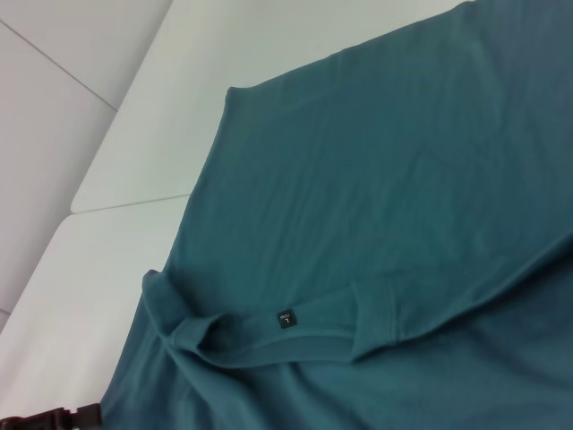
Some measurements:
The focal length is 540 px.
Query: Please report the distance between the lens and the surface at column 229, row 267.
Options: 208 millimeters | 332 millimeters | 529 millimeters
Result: 529 millimeters
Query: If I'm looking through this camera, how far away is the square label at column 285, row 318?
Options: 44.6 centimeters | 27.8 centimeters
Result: 44.6 centimeters
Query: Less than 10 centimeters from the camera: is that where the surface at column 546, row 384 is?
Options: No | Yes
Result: No
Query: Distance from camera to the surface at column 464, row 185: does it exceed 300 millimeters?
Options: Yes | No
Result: Yes
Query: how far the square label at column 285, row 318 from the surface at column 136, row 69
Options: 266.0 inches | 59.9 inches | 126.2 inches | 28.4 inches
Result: 28.4 inches
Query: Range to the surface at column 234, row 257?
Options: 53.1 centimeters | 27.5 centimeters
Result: 53.1 centimeters
